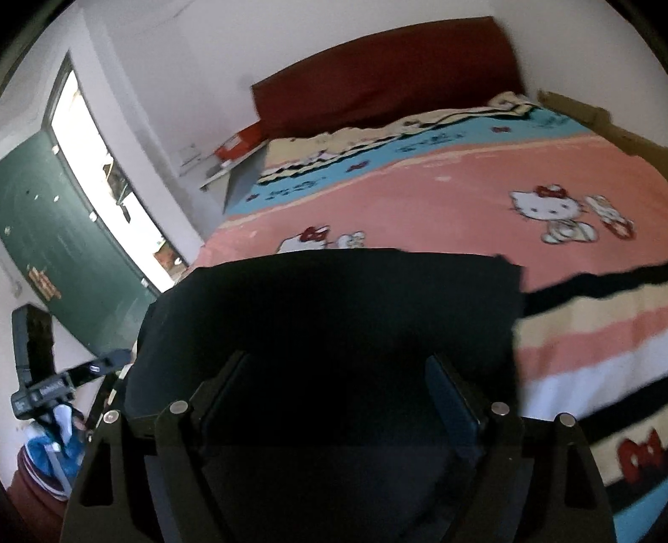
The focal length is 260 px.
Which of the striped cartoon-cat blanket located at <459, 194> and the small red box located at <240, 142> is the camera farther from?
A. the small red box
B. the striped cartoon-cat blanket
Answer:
A.
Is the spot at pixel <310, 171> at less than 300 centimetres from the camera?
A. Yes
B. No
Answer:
A.
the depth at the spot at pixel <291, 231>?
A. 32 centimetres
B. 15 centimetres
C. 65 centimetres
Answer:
C.
